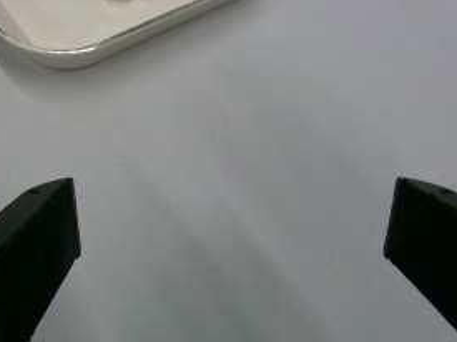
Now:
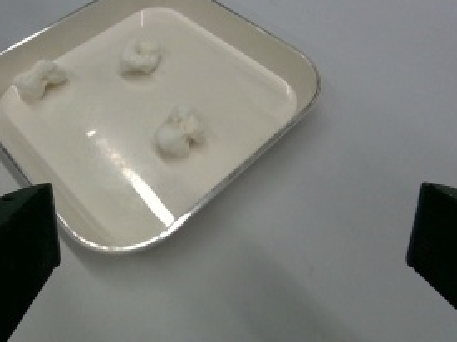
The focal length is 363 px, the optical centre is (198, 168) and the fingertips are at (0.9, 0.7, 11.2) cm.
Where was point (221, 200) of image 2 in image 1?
[153, 45]
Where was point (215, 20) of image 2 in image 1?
out of view
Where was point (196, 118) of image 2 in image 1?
out of view
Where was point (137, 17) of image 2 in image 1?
out of view
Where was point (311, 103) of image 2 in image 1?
out of view
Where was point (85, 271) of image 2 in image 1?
[5, 76]
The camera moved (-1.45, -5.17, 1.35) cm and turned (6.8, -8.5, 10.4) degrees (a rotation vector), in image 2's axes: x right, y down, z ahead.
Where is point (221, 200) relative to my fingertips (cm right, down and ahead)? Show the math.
Match in image 1: (153, 45)
Lens distortion: small
With the camera's turn undone = (153, 45) rotated by (-6.8, 8.5, -10.4) degrees = (191, 97)
Disparity in y = 97 - 200 = -103 px
Pixels from centre = 97 - 168 = -71 px
Depth = (focal length · move down - pixels from centre · move ahead) / disparity = (363 · (-5.17) - (-71) · 1.35) / (-103) = (-1876.71 - (-95.85)) / (-103) = -1780.86 / (-103) = 17.3 cm
Right of the camera = (x - centre x) · depth / focal length = (221 - 198) · 17.3 / 363 = 1.1 cm
Down from the camera = (y - centre y) · depth / focal length = (200 - 168) · 17.3 / 363 = 1.5 cm
Offset = (right, down, depth) - fingertips = (1.1, 1.5, 17.3) - (0.9, 0.7, 11.2) = (0.2, 0.8, 6.1) cm
Would the fingertips close on that exact spot? no
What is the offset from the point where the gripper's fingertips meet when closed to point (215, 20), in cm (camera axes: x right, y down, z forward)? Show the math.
Match in image 1: out of view, so can't triangulate
Depth ≈ 22.6 cm
Right of the camera = (x - centre x) · depth / focal length = (215 - 198) · 22.6 / 363 = 1.1 cm
Down from the camera = (y - centre y) · depth / focal length = (20 - 168) · 22.6 / 363 = -9.2 cm
Offset = (right, down, depth) - fingertips = (1.1, -9.2, 22.6) - (0.9, 0.7, 11.2) = (0.2, -9.9, 11.4) cm
Would the fingertips close on that exact spot? no
